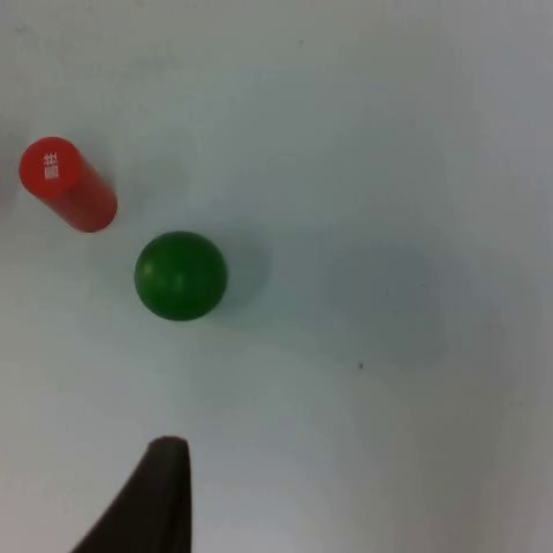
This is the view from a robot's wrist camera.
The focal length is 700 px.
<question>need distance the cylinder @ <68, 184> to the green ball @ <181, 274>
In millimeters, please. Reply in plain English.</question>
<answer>Around 64 millimeters.</answer>
